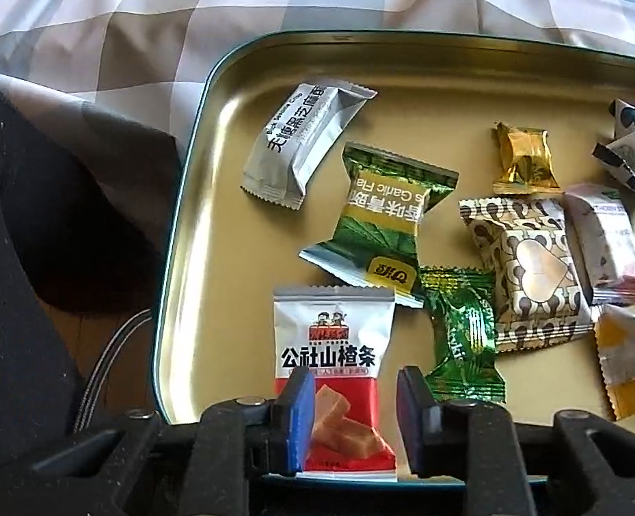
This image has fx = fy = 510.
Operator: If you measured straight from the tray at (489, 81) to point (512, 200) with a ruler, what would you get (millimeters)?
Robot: 77
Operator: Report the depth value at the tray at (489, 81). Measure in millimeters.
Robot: 251
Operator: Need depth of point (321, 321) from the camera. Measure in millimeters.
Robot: 194
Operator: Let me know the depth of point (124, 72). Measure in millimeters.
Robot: 301
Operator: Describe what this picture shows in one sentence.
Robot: Several individually wrapped snacks lie on a gold-colored tray with a teal rim, with a black gripper at the bottom of the view and a checkered cloth behind.
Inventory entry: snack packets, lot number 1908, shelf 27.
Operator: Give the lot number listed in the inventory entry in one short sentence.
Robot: The lot number is 1908.
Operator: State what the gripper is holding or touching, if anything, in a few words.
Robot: Possibly a red and white snack packet
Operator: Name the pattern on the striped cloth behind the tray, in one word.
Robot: Checkered
